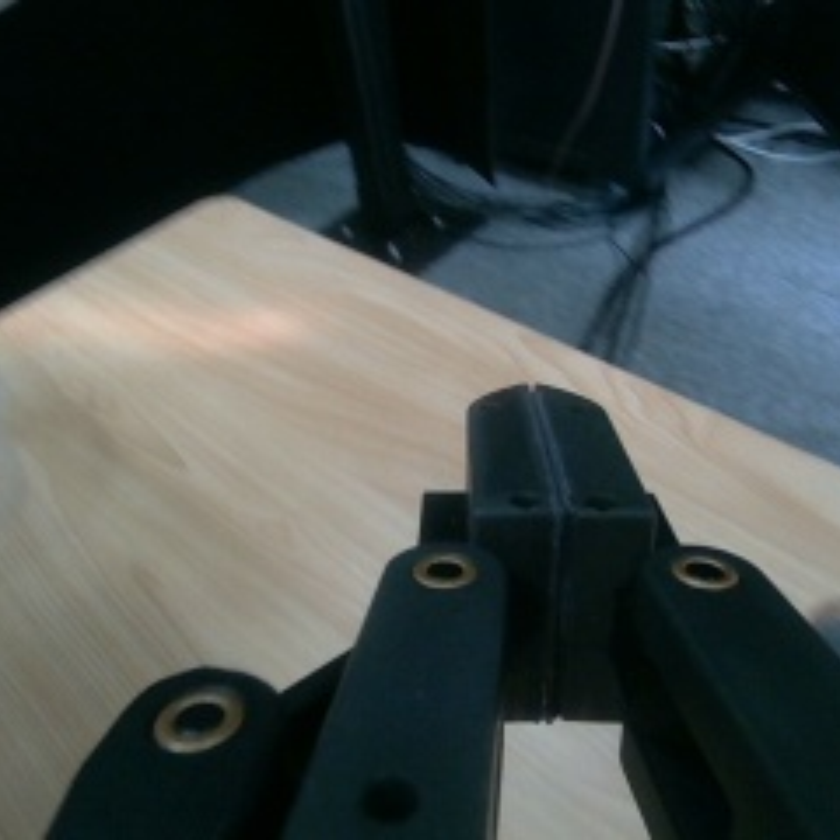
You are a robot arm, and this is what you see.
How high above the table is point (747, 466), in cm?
0.0 cm
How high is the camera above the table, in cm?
29.2 cm
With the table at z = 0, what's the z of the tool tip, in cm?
20.6 cm
